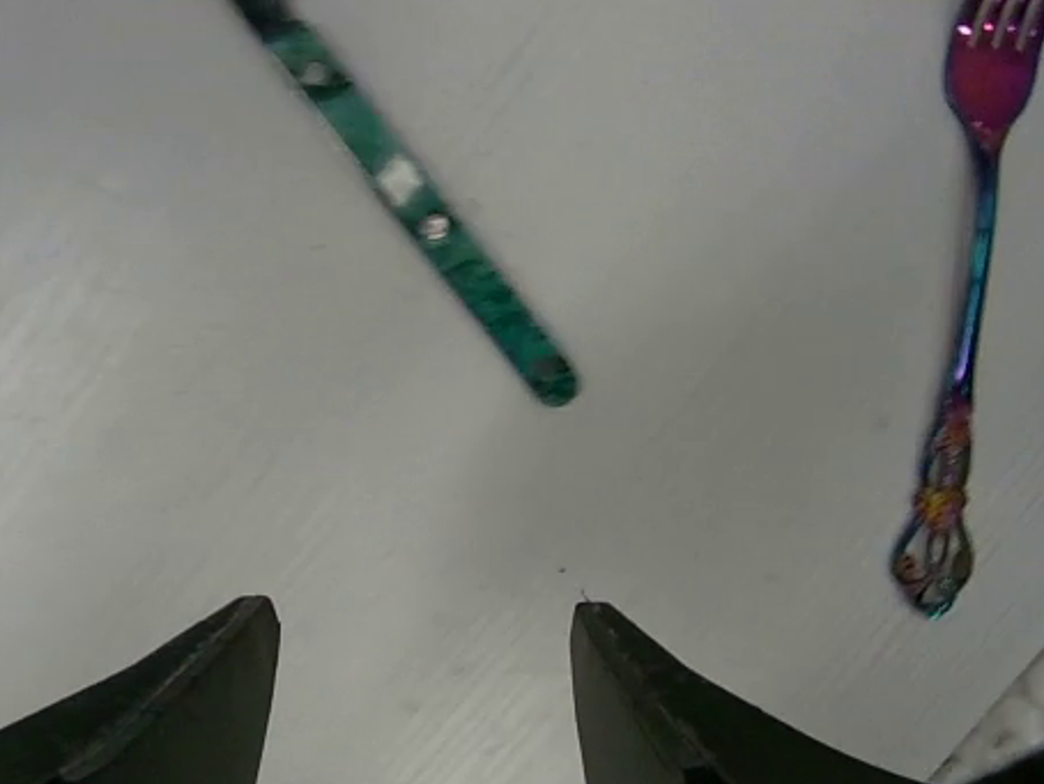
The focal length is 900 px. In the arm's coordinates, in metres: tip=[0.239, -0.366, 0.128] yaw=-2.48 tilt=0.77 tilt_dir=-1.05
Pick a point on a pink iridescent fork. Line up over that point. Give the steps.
Pink iridescent fork: pixel (978, 251)
Where the gripper would land: (386, 532)
Error right in the picture ≈ 0.165 m
Error up in the picture ≈ 0.078 m
Picture right, in the arm's axes = (cos(yaw), sin(yaw)) = (cos(-2.48), sin(-2.48)) = (-0.789, -0.614)
Picture up, in the arm's axes = (-sin(yaw), cos(yaw)) = (0.614, -0.789)
Move = error right × picture right + error up × picture up = 0.165 × (-0.789, -0.614) + 0.078 × (0.614, -0.789) = (-0.082, -0.163) m
Target = tip + move = (0.239, -0.366) + (-0.082, -0.163) = (0.157, -0.529) m
Distance to move = √((-0.082)² + (-0.163)²) = 0.182 m
Already lined up (within 0.02 m)? 0.182 ≥ 0.02, so no
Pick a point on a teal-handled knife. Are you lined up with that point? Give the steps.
Teal-handled knife: pixel (419, 203)
Where the gripper would land: (386, 532)
Error right in the picture ≈ 0.009 m
Error up in the picture ≈ 0.087 m
Picture right, in the arm's axes = (cos(yaw), sin(yaw)) = (cos(-2.48), sin(-2.48)) = (-0.789, -0.614)
Picture up, in the arm's axes = (-sin(yaw), cos(yaw)) = (0.614, -0.789)
Move = error right × picture right + error up × picture up = 0.009 × (-0.789, -0.614) + 0.087 × (0.614, -0.789) = (0.046, -0.074) m
Target = tip + move = (0.239, -0.366) + (0.046, -0.074) = (0.285, -0.440) m
Distance to move = √(0.046² + (-0.074)²) = 0.087 m
Lined up (within 0.02 m)? 0.087 ≥ 0.02, so no
